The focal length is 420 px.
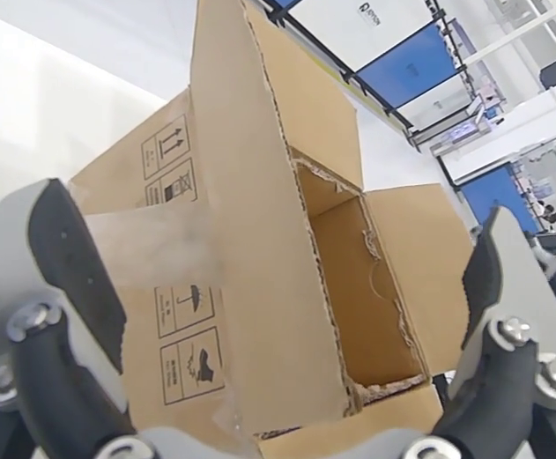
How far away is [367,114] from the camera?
14.049 ft

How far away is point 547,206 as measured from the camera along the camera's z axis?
639.1 centimetres

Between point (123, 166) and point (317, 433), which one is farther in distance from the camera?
point (123, 166)

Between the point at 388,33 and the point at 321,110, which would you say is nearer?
the point at 321,110

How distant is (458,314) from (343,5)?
3.23m

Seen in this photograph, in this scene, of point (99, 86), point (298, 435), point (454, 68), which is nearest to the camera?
point (298, 435)

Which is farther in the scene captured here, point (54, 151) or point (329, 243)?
point (329, 243)

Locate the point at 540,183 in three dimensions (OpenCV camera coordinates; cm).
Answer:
(417.5, -72.0, 654.8)

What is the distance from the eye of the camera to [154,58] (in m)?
1.66

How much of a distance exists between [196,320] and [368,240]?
11.56 inches

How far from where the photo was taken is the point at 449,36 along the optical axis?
3953 millimetres

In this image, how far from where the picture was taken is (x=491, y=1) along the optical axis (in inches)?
234.08

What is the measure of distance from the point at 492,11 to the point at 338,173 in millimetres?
7088

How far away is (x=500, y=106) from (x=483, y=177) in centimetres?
112.3

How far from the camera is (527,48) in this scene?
6.18 meters

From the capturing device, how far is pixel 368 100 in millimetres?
4589

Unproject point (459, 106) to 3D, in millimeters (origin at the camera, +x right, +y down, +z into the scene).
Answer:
(2455, -1663, 5519)

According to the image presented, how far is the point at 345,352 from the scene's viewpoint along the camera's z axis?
494 mm

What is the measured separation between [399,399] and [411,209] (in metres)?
0.24

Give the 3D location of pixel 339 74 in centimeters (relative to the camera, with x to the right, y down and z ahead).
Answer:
(60.4, -150.8, 397.1)

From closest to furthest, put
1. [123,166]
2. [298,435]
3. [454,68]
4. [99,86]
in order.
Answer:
[298,435] < [123,166] < [99,86] < [454,68]

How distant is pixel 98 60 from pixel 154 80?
0.26 m

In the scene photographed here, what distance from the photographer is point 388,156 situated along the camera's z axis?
4297 millimetres
